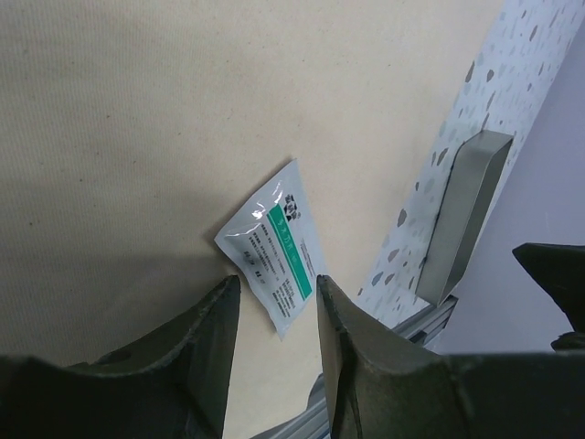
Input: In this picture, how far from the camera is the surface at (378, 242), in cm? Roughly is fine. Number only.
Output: 27
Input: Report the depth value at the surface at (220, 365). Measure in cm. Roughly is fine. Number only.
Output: 11
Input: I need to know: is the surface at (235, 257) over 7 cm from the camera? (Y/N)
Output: Y.
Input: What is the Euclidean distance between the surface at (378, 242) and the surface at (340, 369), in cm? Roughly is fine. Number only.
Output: 19
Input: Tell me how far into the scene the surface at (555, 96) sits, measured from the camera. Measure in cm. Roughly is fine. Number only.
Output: 62
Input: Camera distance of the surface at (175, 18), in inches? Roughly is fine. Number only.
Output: 4
